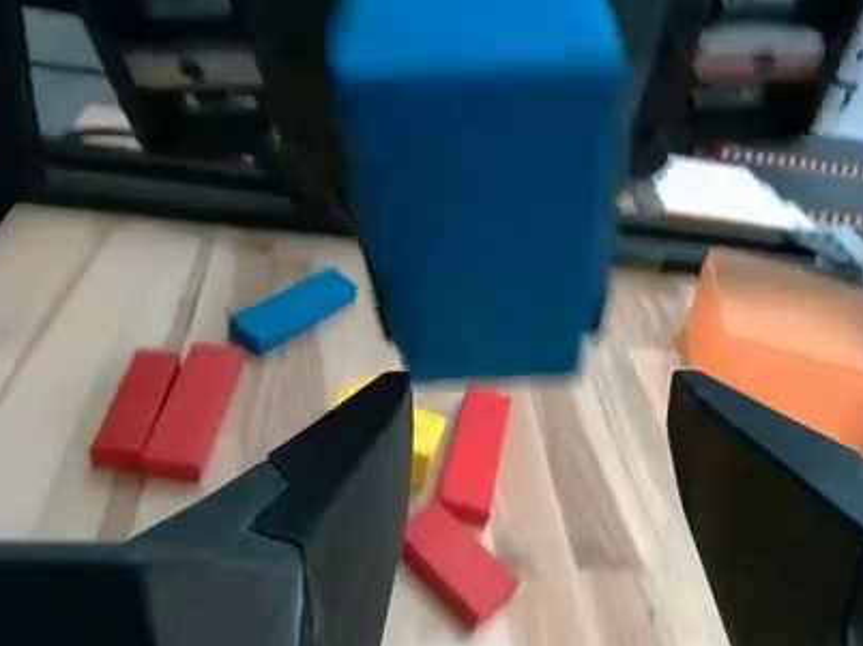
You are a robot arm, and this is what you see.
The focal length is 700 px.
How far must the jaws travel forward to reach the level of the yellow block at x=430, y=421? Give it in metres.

Approximately 0.240 metres.

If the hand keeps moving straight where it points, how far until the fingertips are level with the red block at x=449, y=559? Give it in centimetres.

Estimated 17.2 centimetres.

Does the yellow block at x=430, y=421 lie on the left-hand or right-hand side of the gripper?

Left, that's it.

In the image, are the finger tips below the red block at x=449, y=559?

No.

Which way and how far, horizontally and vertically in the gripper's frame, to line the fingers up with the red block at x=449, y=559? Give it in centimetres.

It's 2.2 centimetres left and 18.7 centimetres down.

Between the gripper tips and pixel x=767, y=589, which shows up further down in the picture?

Pixel x=767, y=589 is further down in the picture.

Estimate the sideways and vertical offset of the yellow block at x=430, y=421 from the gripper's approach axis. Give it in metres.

Move 0.035 metres left and 0.153 metres down.

